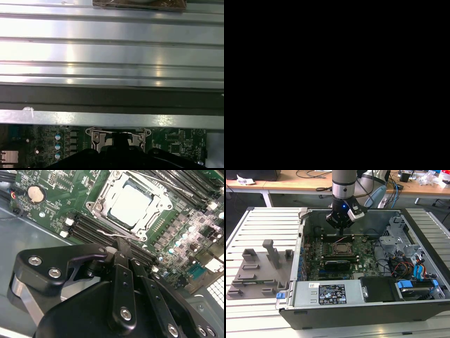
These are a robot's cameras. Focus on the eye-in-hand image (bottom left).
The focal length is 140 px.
The vector from the cpu at [131, 201] to the point at [189, 225] has a length of 0.093 m.
The z-distance from the camera to the cpu at [131, 201] is 0.181 m.
The camera is separated from the point at [115, 245] by 0.150 m.
In this image, the depth of the point at [12, 253] is roughly 0.144 m.
